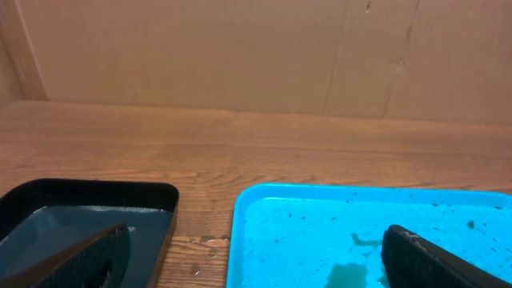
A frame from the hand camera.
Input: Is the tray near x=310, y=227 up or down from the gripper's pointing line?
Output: down
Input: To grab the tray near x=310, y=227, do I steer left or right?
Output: right
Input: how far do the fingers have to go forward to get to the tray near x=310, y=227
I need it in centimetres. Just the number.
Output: 16.3
